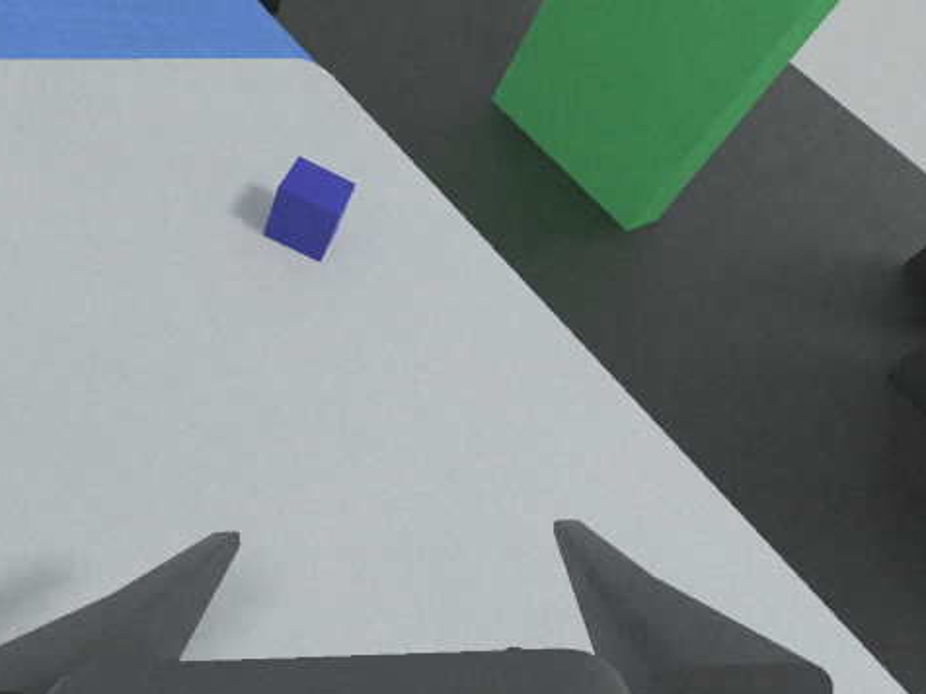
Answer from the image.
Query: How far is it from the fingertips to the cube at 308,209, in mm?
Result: Around 167 millimetres.
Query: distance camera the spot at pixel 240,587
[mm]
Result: Around 194 millimetres.
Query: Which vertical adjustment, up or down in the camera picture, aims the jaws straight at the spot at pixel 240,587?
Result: Down.
